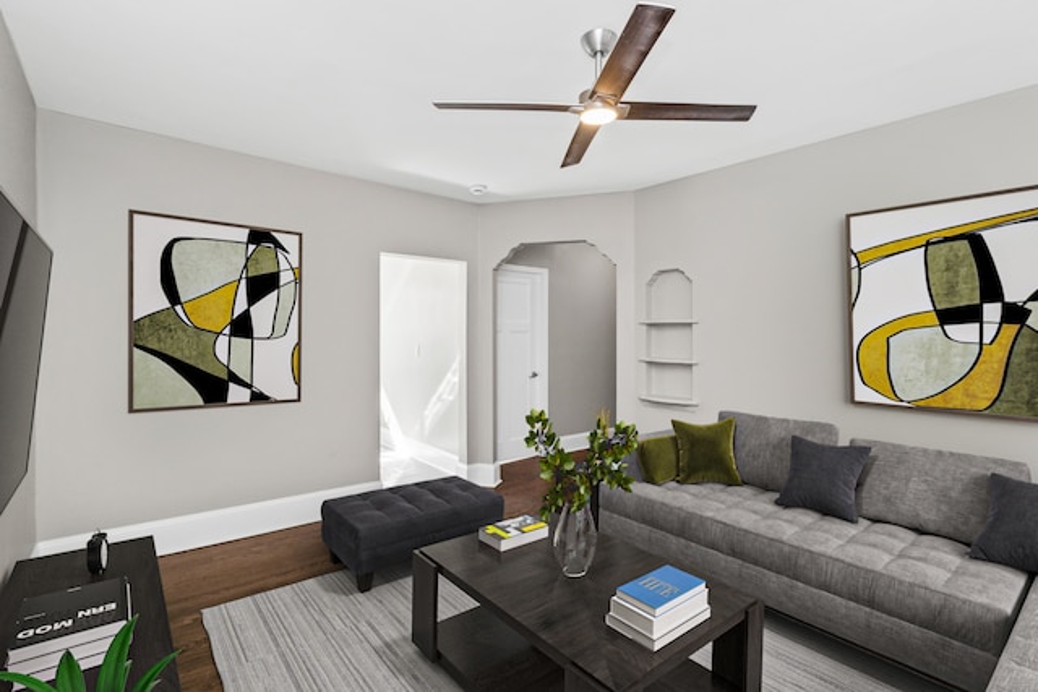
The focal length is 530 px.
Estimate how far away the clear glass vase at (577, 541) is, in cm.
204.5
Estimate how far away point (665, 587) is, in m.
1.734
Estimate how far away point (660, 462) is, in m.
3.316
